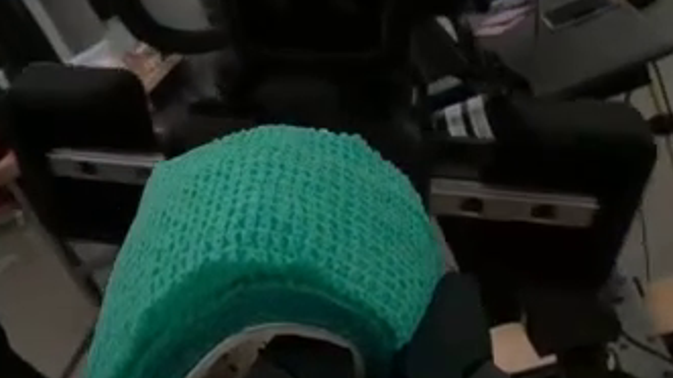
1. Estimate how far the roll @ column 265, row 216 lies from the spot at pixel column 594, row 39 in the physical scene. Reply in plain English.
About 1.127 m, straight-line.
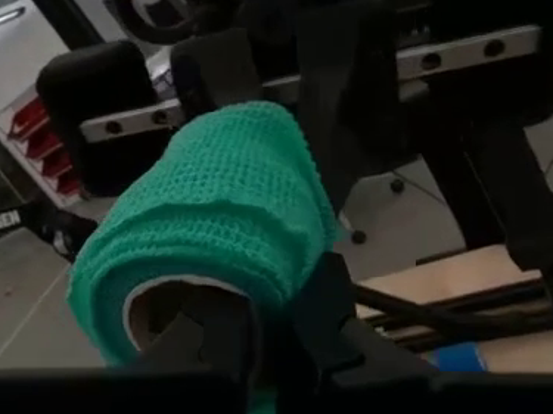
2. Estimate how far the spot at pixel column 285, row 130 lies from the roll @ column 204, row 224 in the physical scene. Reply in plain English.
About 0.041 m, straight-line.
